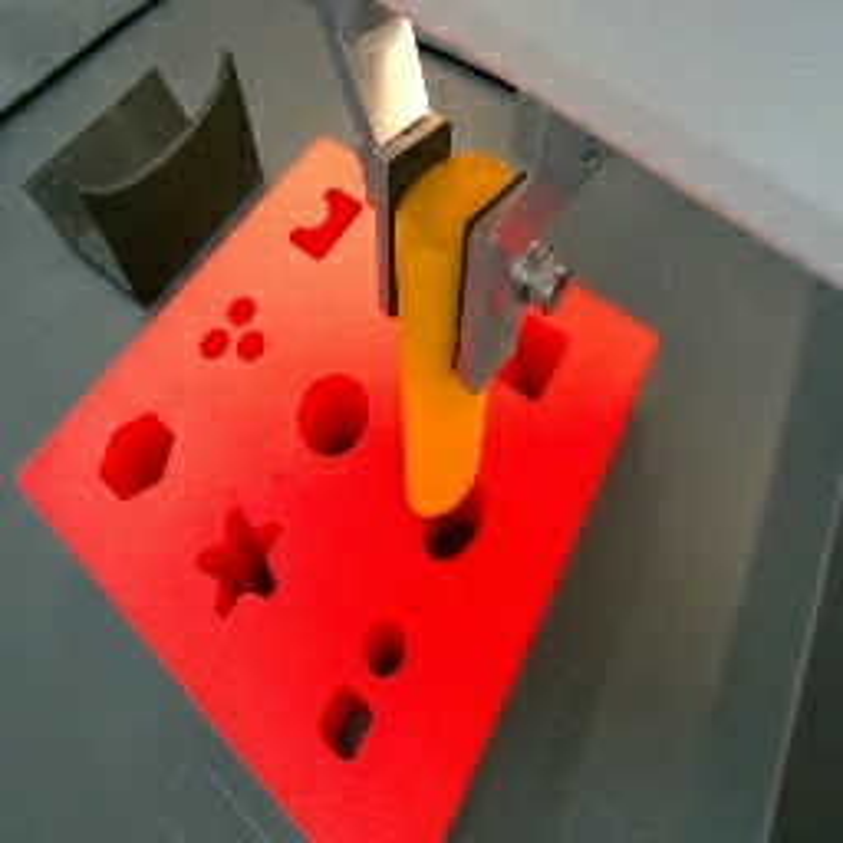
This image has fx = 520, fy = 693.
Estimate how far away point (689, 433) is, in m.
0.294
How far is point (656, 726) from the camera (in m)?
0.235
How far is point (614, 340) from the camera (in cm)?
26.1
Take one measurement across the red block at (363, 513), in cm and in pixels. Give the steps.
Physical size ≈ 22.8 cm
Opposite edges: (115, 368), (538, 616)
Apparent size = sqrt((538 - 115)^2 + (616 - 368)^2) = 490 px
